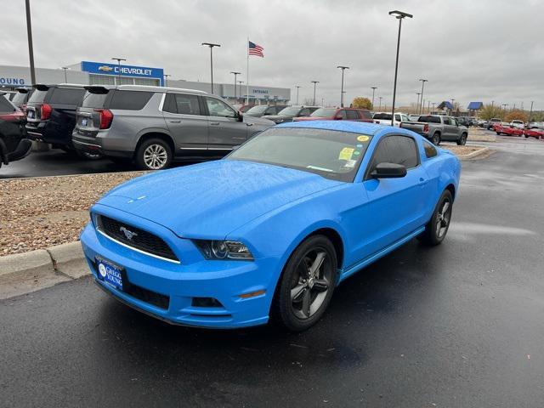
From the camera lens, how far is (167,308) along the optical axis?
8.95 feet

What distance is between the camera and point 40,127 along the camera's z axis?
10.5m

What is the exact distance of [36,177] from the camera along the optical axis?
8203 mm

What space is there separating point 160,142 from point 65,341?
6906 millimetres

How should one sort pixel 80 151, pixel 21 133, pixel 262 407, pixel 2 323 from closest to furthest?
pixel 262 407 < pixel 2 323 < pixel 21 133 < pixel 80 151

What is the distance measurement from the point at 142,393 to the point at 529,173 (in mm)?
14200

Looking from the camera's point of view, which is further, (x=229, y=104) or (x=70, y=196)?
(x=229, y=104)

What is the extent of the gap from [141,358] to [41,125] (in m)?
9.53

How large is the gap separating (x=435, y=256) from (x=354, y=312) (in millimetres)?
1980

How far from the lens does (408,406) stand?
2.46 m

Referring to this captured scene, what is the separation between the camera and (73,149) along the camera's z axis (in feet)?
37.6

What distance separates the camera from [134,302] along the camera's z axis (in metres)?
2.88

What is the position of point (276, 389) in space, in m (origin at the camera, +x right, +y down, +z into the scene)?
(0.03, 1.12, 2.56)

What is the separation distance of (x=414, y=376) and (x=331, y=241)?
112 centimetres

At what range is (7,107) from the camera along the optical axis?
8031 mm

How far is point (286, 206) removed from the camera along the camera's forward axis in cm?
295

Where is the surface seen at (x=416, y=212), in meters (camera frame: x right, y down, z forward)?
(1.57, 0.10, 4.63)

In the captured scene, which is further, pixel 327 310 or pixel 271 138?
pixel 271 138

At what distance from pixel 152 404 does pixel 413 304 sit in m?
2.39

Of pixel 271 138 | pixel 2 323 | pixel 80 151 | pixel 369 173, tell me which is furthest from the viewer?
pixel 80 151

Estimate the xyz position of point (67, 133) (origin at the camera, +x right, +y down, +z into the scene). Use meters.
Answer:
(-5.11, -1.75, 10.63)

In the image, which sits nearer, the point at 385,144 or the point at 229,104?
the point at 385,144

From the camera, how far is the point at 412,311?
3648mm
